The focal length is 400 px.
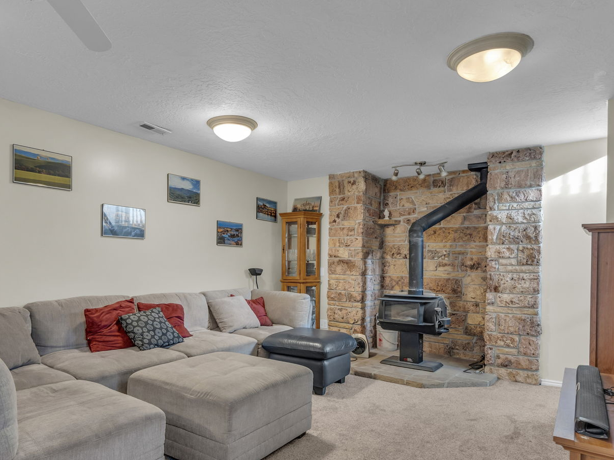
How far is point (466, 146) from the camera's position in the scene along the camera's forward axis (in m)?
4.40

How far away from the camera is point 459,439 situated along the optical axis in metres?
2.75

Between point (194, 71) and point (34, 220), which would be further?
point (34, 220)

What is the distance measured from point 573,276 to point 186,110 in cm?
394

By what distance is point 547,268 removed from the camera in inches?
169

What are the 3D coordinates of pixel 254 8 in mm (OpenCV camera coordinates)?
(-267, -1053, 2037)

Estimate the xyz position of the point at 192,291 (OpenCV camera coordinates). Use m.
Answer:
(-1.35, 0.73, 4.56)

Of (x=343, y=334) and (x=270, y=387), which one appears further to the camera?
(x=343, y=334)

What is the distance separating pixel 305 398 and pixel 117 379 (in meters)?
1.30

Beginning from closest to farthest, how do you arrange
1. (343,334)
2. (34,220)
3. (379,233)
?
(34,220) → (343,334) → (379,233)

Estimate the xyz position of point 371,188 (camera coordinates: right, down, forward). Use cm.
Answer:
(85, -54, 573)

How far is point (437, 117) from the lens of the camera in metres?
3.55

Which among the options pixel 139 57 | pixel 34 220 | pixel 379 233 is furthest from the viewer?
pixel 379 233

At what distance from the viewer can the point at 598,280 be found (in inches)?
92.4

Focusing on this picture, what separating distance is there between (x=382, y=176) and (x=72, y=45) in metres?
4.31

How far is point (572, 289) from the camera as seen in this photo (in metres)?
4.16

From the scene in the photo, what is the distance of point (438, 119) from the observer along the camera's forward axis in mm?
3609

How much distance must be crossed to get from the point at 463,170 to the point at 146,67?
13.5ft

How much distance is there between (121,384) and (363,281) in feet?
11.5

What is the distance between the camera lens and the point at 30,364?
103 inches

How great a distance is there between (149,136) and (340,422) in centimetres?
319

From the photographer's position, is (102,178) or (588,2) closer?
(588,2)

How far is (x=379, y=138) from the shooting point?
4.14 m
